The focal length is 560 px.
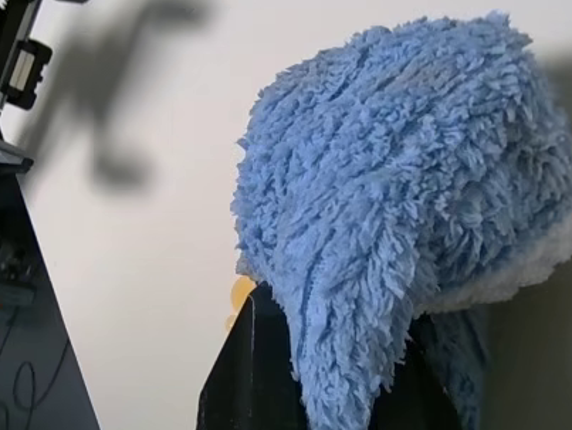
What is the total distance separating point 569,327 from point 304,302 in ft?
0.198

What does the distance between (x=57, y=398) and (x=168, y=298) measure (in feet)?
5.598

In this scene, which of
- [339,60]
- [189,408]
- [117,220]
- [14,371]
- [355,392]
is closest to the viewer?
[355,392]

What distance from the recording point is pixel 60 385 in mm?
1699

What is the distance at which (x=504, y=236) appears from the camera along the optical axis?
9.1 centimetres

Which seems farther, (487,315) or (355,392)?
(487,315)

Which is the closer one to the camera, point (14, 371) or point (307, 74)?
point (307, 74)

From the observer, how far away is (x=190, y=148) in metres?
0.241

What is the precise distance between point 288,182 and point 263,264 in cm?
1.5

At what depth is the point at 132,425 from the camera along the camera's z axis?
220 millimetres

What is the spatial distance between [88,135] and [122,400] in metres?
0.174

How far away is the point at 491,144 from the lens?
0.295 feet

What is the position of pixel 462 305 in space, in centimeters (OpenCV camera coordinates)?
(3.1, 1.6, 9.9)

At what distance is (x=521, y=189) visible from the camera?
0.301ft

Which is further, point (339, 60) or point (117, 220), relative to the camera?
point (117, 220)

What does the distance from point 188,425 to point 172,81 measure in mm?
161

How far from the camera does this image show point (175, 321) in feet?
0.710

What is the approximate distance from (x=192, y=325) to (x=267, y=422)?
0.439ft

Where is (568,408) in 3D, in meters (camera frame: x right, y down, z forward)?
(0.055, 0.037, 0.107)

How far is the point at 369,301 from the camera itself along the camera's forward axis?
8.1 cm

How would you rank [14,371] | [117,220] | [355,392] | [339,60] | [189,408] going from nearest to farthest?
[355,392]
[339,60]
[189,408]
[117,220]
[14,371]

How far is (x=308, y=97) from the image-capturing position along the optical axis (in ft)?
0.347

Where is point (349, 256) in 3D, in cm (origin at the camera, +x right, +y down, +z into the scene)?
(0.9, 0.6, 8.3)
